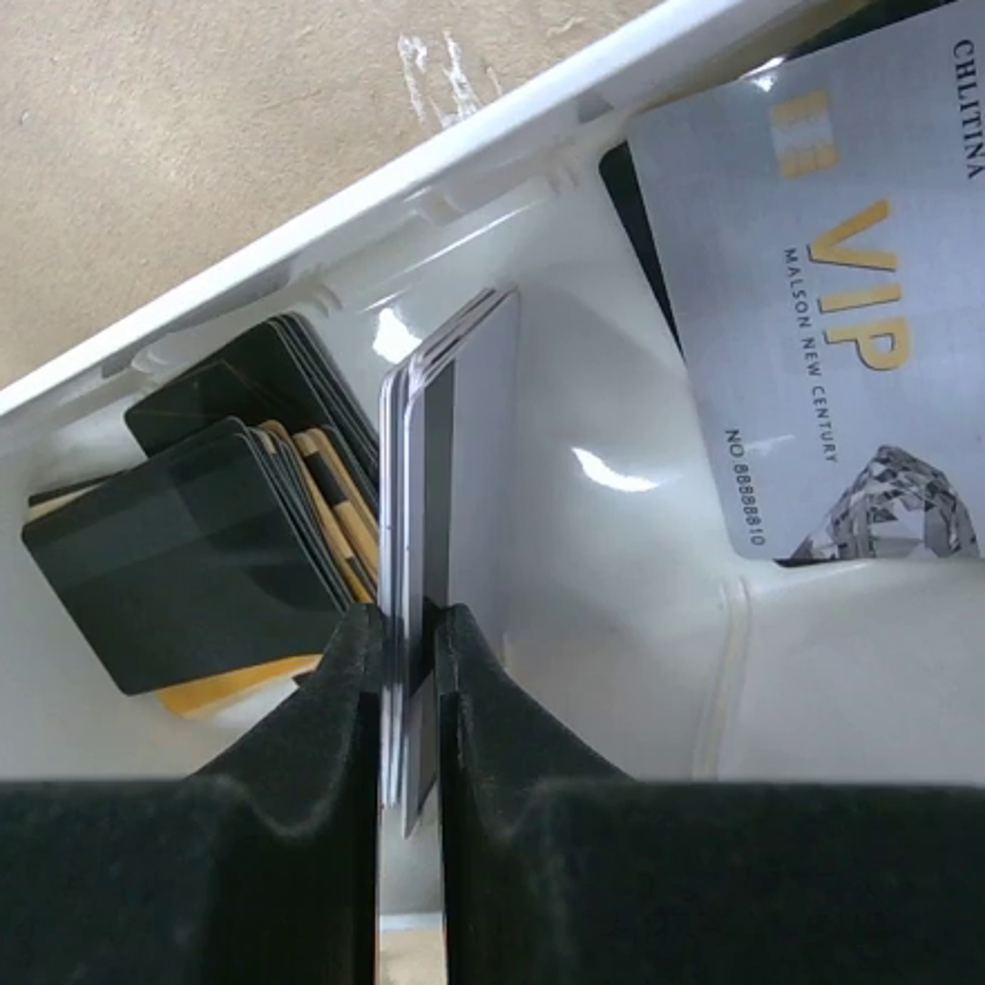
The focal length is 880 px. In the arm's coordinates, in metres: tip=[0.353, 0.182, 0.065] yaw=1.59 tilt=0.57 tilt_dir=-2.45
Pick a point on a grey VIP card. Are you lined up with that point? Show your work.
Grey VIP card: pixel (838, 195)
Where the gripper would land: (469, 541)
Offset right in the image ≈ 0.056 m
Offset up in the image ≈ 0.065 m
Image right, in the arm's axes = (cos(yaw), sin(yaw)) = (cos(1.59), sin(1.59)) = (-0.019, 1.000)
Image up, in the arm's axes = (-sin(yaw), cos(yaw)) = (-1.000, -0.019)
Move = offset right · image right + offset up · image up = 0.056 · (-0.019, 1.000) + 0.065 · (-1.000, -0.019) = (-0.066, 0.055) m
Target = tip + move = (0.353, 0.182) + (-0.066, 0.055) = (0.287, 0.237) m
Distance to move = √((-0.066)² + 0.055²) = 0.086 m
Lined up (within 0.02 m)? 0.086 ≥ 0.02, so no
